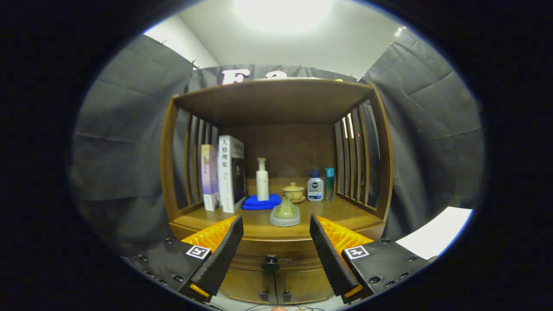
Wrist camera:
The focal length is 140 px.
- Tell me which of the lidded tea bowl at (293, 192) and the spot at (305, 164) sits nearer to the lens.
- The lidded tea bowl at (293, 192).
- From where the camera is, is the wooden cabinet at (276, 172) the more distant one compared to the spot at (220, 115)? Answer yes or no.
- Yes.
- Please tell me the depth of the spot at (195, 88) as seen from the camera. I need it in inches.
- Approx. 37.2 inches.
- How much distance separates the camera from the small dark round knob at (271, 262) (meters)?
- Approx. 0.223 meters.
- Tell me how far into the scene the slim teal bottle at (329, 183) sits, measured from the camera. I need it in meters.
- Approx. 0.488 meters.
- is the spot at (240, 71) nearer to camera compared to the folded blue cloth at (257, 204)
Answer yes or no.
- No.
